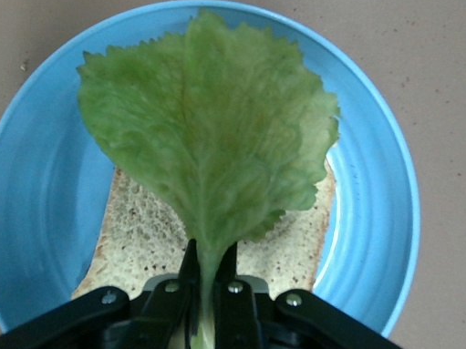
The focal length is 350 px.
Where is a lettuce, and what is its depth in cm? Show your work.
Location: (213, 115)
Endpoints: (158, 196), (336, 106)
Apparent size = √((336 − 158)² + (196 − 106)²) = 199 px
Actual size ≈ 8.3 cm
Depth = focal length × actual size / apparent size = 350 × 8.3 / 199 = 14.6 cm
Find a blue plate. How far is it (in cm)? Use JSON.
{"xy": [46, 178], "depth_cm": 16.9}
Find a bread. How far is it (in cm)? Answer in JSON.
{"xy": [140, 246], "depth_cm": 16.3}
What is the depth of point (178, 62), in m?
0.142
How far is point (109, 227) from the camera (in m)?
0.164
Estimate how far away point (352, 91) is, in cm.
16.5
